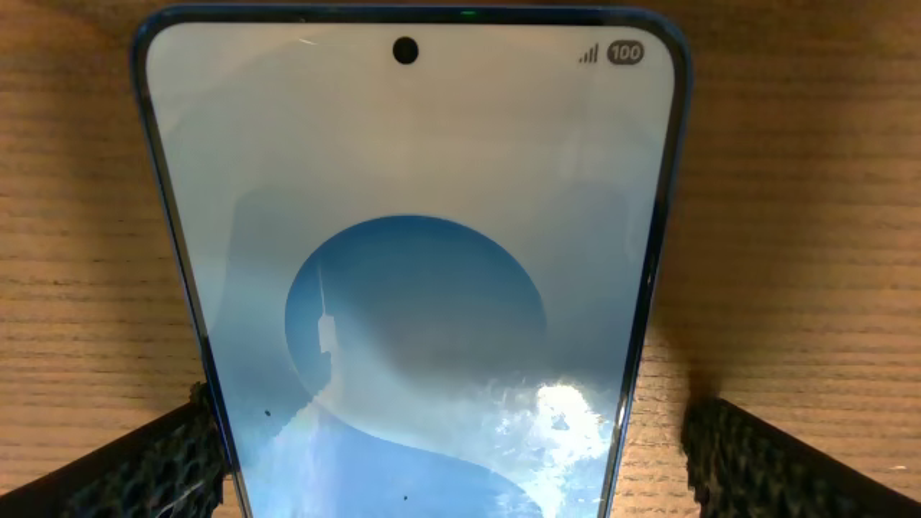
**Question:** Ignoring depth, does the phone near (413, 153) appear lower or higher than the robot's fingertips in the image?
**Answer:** higher

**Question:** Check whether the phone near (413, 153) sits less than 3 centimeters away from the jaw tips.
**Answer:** nope

